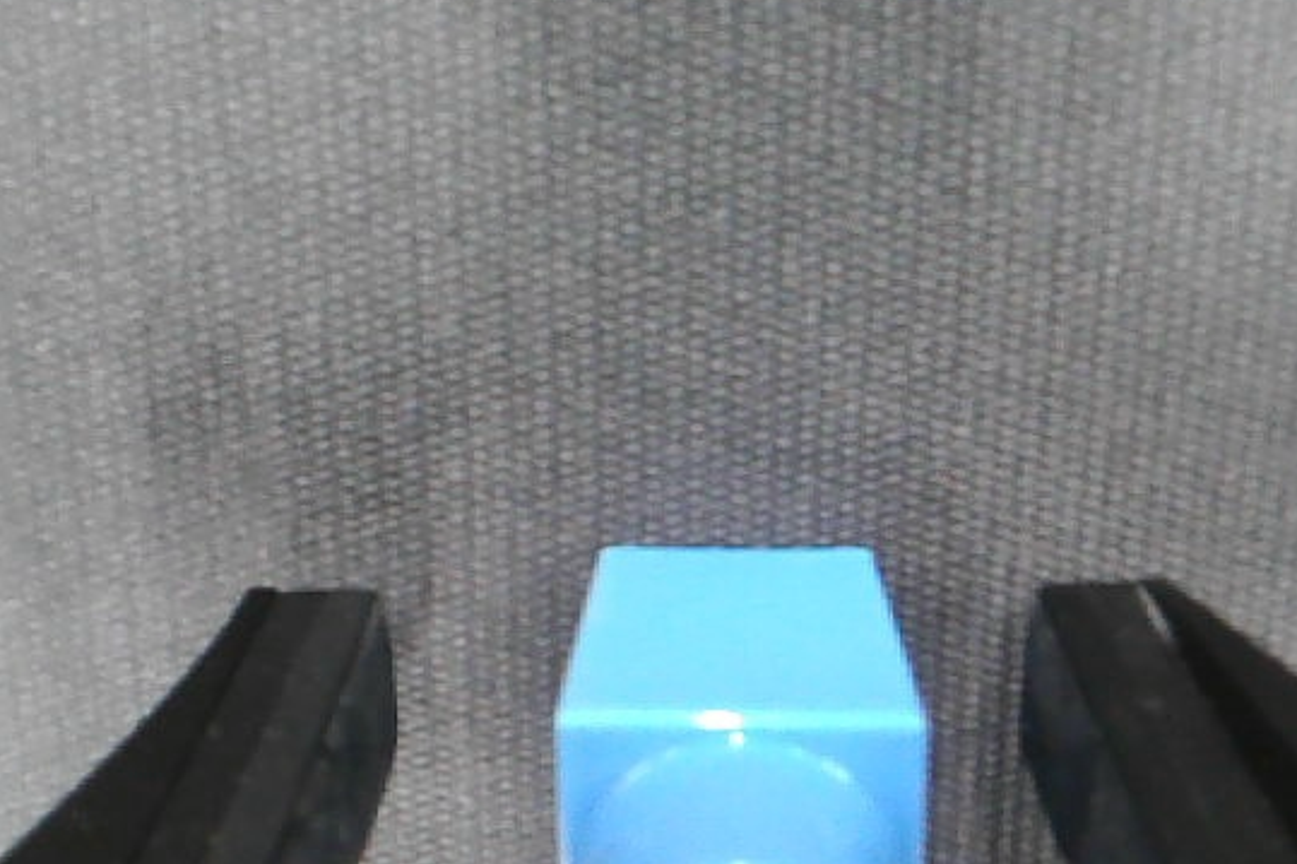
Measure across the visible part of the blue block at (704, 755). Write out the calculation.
Real size ≈ 2.9 cm
Endpoints: (559, 755), (925, 755)
Apparent size = 925 - 559 = 366 px
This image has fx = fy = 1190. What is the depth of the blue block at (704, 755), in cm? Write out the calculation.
Distance = focal length × real size / apparent size = 1190 × 2.9 / 366 = 9.4 cm
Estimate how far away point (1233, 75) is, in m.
0.118
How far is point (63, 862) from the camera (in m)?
0.077
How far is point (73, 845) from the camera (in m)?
0.079
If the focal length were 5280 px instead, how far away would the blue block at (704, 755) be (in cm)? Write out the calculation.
Distance = focal length × real size / apparent size = 5280 × 2.9 / 366 = 41.8 cm
